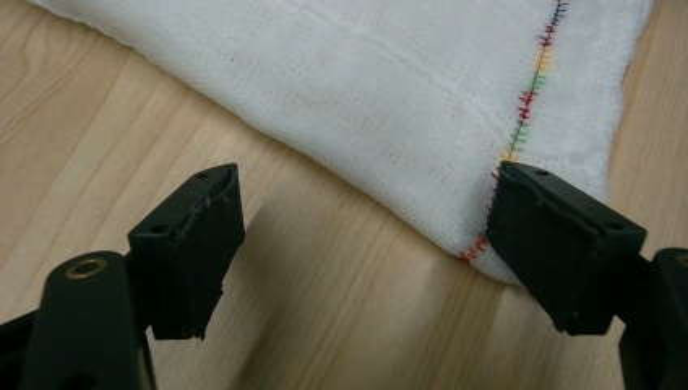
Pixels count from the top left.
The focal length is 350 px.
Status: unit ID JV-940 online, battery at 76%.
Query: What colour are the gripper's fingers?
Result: The gripper's fingers are black.
Query: The cloth at (x=390, y=90): less than 9 cm from camera? Answer yes or no.
Result: No
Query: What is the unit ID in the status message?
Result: JV-940
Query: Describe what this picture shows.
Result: A white cloth with multicoloured stitching near its edge lies on a light wooden surface, with a robot gripper's two open fingers in front of it.
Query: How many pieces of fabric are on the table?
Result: There is one piece of fabric on the table.
